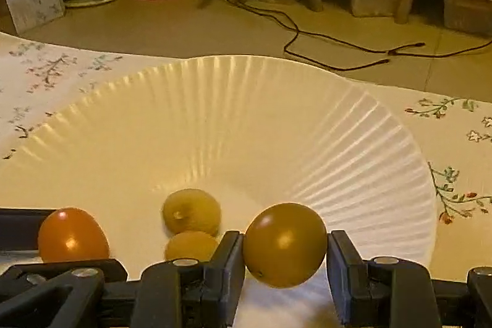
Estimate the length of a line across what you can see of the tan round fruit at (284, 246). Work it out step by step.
Actual span ≈ 2.7 cm
Edge pixels: (284, 203), (284, 287)
Span in the image = 287 - 203 = 84 px
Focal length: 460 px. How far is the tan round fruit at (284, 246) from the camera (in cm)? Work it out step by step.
Distance = focal length × actual span / span in the image = 460 × 2.7 / 84 = 14.8 cm
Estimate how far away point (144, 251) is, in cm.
21.4
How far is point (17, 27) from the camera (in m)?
1.283
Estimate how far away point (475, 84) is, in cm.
88.7
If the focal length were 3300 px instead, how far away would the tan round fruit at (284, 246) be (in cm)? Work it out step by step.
Distance = focal length × actual span / span in the image = 3300 × 2.7 / 84 = 106.1 cm
